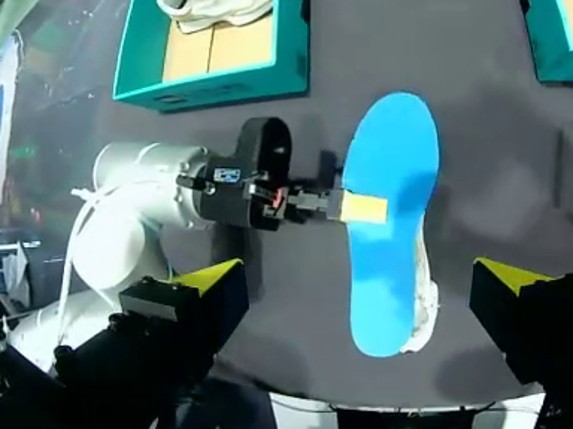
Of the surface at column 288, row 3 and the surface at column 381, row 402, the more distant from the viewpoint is the surface at column 381, row 402.
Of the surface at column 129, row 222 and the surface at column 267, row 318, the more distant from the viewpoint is the surface at column 267, row 318.
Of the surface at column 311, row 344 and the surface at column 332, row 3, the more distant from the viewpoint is the surface at column 311, row 344.
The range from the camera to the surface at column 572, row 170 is 35.2 cm.
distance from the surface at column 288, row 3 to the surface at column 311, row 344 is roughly 59.5 cm
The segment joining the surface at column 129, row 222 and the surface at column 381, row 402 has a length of 54.2 cm.
